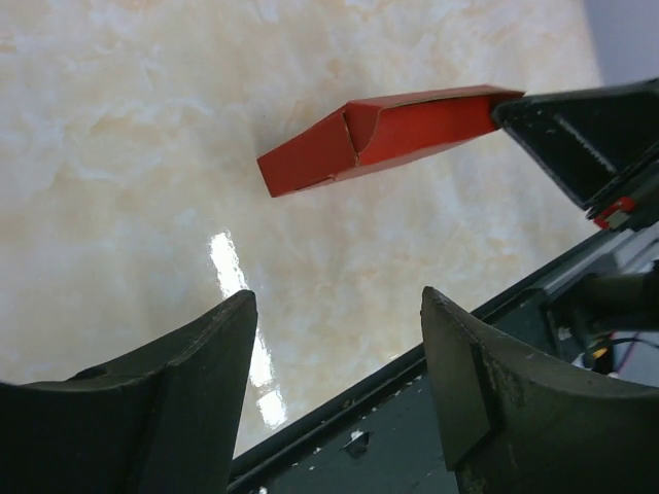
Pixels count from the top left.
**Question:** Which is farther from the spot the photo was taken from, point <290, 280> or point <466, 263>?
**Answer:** Point <466, 263>.

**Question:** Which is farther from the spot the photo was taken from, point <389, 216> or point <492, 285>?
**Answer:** Point <492, 285>.

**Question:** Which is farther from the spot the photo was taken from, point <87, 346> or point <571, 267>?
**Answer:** Point <571, 267>.

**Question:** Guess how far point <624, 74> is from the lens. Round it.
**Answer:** 61 cm.

